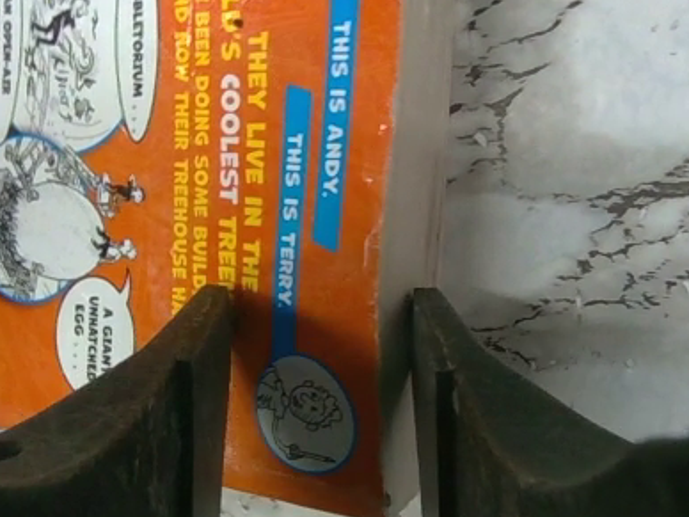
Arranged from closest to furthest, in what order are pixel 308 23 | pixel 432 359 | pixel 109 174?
1. pixel 432 359
2. pixel 308 23
3. pixel 109 174

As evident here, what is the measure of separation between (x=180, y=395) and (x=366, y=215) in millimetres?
52

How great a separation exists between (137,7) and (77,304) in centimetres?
6.5

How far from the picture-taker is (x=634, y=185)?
14.3 cm

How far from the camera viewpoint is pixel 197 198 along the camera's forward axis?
0.15 meters

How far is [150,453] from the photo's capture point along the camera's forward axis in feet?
0.25

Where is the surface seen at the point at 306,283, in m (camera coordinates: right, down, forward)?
(-0.007, 0.004, 0.141)

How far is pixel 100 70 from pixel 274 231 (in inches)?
2.07

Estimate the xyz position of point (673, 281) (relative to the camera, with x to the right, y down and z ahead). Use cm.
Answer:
(6.1, 0.4, 14.1)

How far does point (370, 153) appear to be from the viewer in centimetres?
13.2

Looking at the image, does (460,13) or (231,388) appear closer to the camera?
(231,388)

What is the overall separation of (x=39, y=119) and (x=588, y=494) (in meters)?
0.15

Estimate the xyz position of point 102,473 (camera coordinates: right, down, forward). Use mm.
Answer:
(-20, 18, 66)

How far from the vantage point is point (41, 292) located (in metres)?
0.17

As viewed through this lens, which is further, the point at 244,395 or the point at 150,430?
the point at 244,395

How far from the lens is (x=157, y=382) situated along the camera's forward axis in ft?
0.32

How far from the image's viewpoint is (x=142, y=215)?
0.16 meters

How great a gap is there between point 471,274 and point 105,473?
0.339 feet

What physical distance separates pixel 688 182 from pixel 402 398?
0.07m

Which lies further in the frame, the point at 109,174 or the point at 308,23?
the point at 109,174

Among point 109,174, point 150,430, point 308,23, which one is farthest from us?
point 109,174

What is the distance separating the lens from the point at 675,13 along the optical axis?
5.39 inches

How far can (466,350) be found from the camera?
0.11 meters
